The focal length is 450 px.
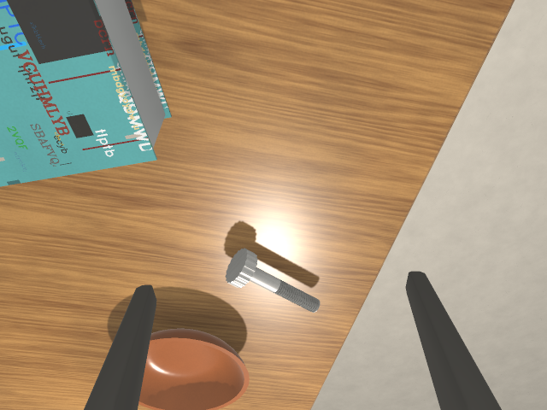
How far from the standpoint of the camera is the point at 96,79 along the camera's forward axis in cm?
13.8

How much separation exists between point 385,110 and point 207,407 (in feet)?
0.713

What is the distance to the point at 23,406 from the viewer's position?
31.6 centimetres

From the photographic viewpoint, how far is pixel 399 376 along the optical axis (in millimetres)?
1567

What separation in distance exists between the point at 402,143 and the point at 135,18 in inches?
4.65

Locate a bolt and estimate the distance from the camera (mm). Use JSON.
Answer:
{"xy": [248, 272], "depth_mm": 217}

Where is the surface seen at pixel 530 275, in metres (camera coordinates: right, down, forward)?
(0.731, 0.201, 1.269)

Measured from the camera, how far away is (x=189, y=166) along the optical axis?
19.9 cm

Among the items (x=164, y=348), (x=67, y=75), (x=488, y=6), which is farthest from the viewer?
(x=164, y=348)

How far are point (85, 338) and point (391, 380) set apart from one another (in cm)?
151.5

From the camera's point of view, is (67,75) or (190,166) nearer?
(67,75)

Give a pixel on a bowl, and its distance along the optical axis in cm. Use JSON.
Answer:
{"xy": [191, 371], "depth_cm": 28.9}

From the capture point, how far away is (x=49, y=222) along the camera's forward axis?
216 mm

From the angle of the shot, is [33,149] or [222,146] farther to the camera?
[222,146]

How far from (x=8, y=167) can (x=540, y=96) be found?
1039 mm

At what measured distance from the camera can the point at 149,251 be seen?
229mm

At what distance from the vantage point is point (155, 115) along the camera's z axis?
0.554 ft

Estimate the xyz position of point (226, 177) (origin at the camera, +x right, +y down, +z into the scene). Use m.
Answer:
(-0.021, -0.013, 0.203)

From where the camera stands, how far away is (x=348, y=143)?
0.194 metres
